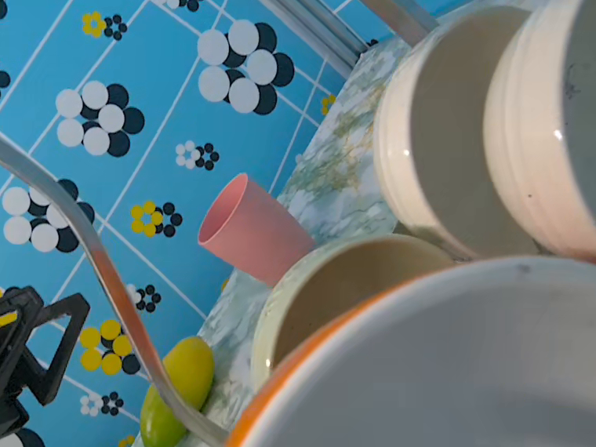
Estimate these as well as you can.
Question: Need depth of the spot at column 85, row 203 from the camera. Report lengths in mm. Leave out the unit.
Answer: 687

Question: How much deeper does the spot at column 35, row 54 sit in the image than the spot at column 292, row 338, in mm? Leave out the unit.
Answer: 422

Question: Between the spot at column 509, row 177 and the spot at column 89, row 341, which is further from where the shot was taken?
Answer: spot at column 89, row 341

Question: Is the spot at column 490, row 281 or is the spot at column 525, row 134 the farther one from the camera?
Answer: spot at column 525, row 134

